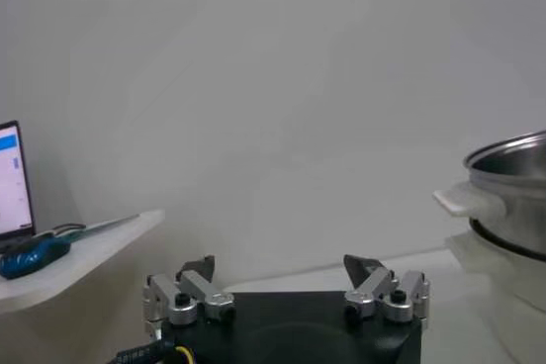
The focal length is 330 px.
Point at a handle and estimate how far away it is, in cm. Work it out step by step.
Position in the image: (468, 201)
Edge pixels: (433, 193), (506, 209)
Size in pixels = √((506 − 433)² + (209 − 193)²) = 75 px
True size ≈ 7.9 cm
Distance = focal length × true size ÷ size in pixels = 330 × 7.9 ÷ 75 = 34.8 cm
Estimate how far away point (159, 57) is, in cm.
65.8
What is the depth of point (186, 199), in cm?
70.5
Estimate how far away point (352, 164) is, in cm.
64.2
